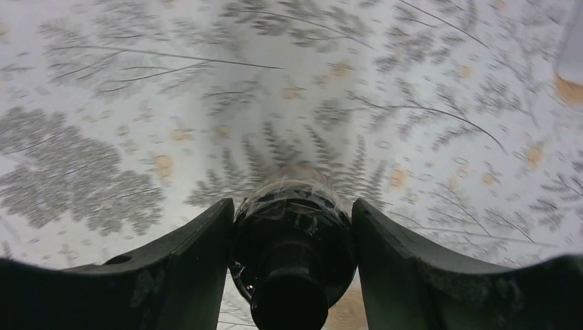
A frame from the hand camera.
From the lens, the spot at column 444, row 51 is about 0.224 metres away.
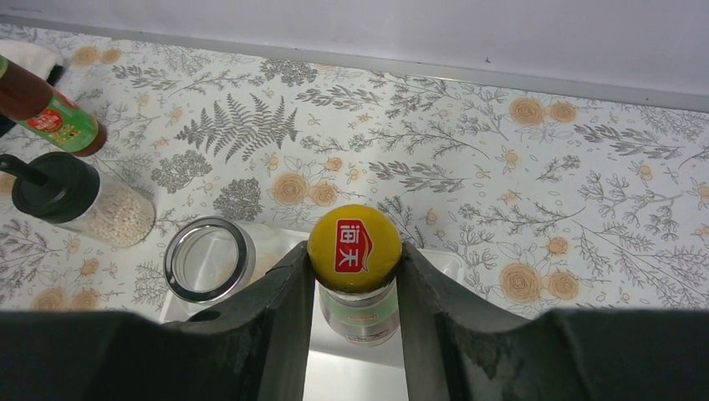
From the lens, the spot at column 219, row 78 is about 0.481 metres away.
